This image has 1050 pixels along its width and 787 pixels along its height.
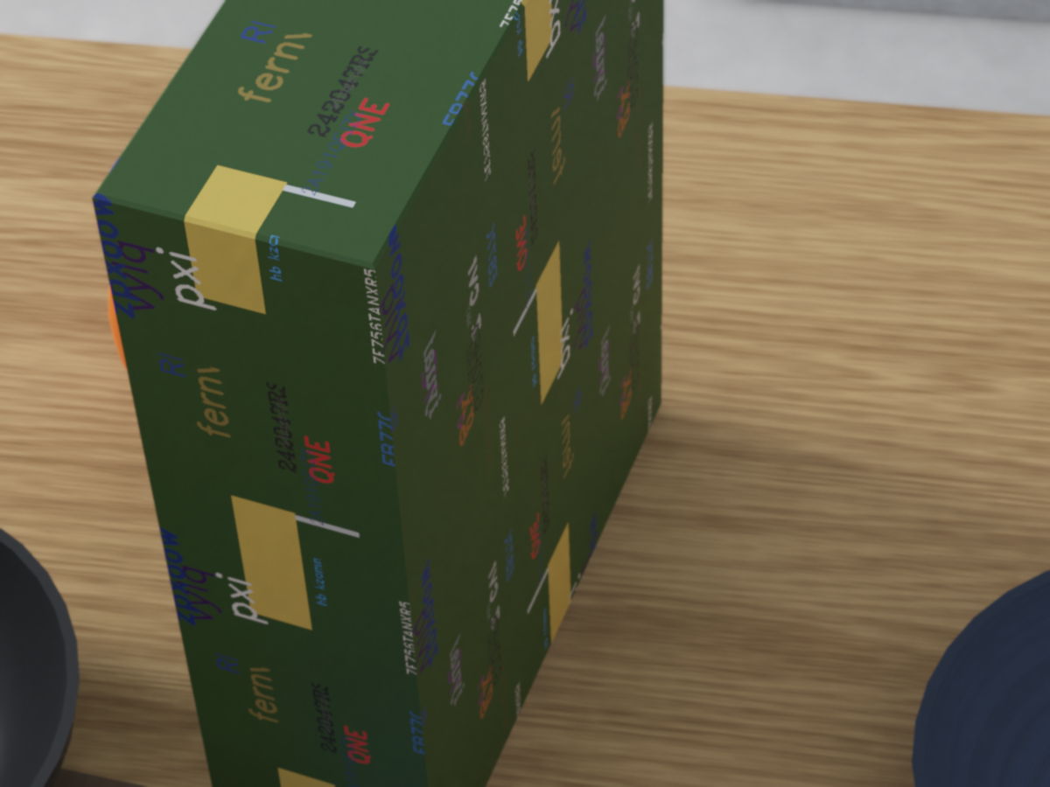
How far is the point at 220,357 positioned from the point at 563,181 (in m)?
0.11

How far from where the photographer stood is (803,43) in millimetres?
2145

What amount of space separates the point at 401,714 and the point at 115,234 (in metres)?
0.15

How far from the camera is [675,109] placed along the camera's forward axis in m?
0.88

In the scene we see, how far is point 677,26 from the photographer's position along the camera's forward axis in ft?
7.09

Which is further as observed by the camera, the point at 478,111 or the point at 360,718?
the point at 360,718

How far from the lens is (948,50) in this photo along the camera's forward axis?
213.4 centimetres

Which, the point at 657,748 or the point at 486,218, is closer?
the point at 486,218

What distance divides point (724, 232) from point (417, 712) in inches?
9.92

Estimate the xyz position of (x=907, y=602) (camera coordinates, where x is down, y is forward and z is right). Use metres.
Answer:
(0.056, 0.753, 0.101)

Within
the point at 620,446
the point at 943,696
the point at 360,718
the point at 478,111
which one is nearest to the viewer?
the point at 478,111

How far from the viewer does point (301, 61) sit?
572 millimetres

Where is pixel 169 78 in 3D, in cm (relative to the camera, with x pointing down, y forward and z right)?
(-10.0, 90.0, -11.3)

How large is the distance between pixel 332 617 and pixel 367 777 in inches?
2.41

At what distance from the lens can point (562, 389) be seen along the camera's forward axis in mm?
690

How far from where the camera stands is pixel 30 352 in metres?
0.82

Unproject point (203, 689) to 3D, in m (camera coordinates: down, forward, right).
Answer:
(0.070, 0.669, -0.076)

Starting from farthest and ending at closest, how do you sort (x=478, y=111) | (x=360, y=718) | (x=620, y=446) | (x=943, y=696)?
(x=620, y=446) → (x=943, y=696) → (x=360, y=718) → (x=478, y=111)

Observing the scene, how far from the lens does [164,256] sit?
0.56m

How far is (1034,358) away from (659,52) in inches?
6.86

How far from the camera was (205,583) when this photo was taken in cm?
63.5

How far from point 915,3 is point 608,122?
60.12 inches

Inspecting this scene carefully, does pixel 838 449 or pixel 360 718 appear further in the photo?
pixel 838 449
